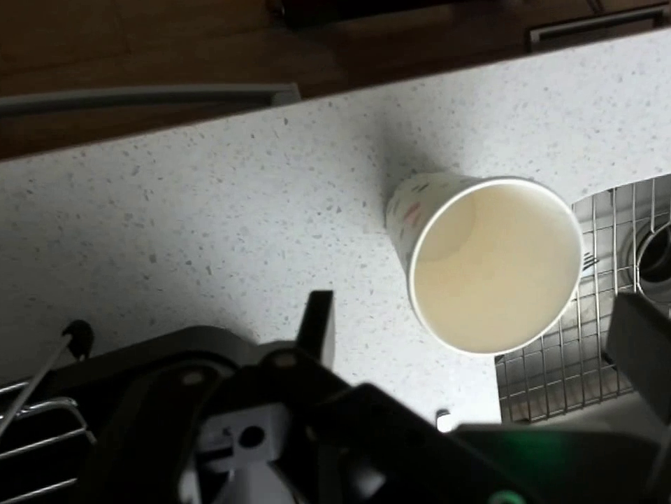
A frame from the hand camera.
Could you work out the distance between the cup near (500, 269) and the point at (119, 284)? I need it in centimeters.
23.2 cm.
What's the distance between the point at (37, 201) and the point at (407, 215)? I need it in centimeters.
21.1 cm.
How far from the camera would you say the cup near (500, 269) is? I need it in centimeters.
29.5 cm.
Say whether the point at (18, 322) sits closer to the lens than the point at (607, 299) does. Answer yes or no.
Yes.
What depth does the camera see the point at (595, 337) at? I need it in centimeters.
67.8 cm.
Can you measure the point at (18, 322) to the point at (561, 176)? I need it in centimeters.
36.1 cm.
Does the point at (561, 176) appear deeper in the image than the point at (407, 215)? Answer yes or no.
Yes.
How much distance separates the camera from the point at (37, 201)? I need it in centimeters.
30.7 cm.
